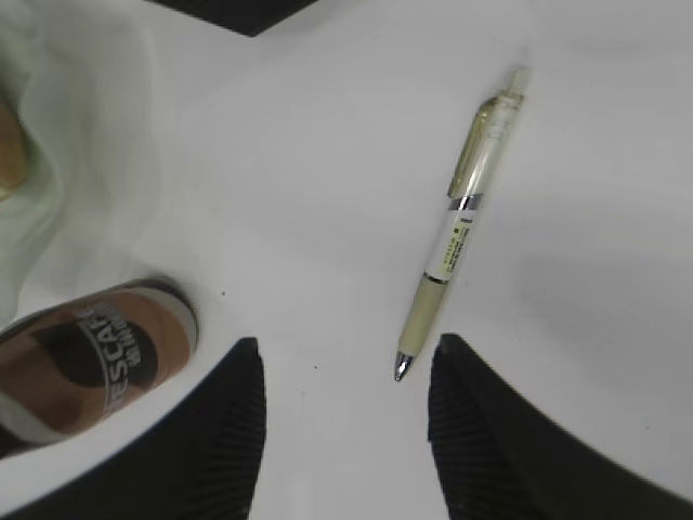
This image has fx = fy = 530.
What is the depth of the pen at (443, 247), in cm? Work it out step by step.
Physical span: about 14.2 cm
Opposite edges: (394, 370), (513, 73)
Span in pixels = sqrt((513 - 394)^2 + (370 - 73)^2) = 320 px
Distance from the camera = focal length * physical span / span in pixels = 530 * 14.2 / 320 = 23.5 cm
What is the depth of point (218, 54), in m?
0.269
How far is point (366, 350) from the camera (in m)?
0.263
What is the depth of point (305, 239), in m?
0.266
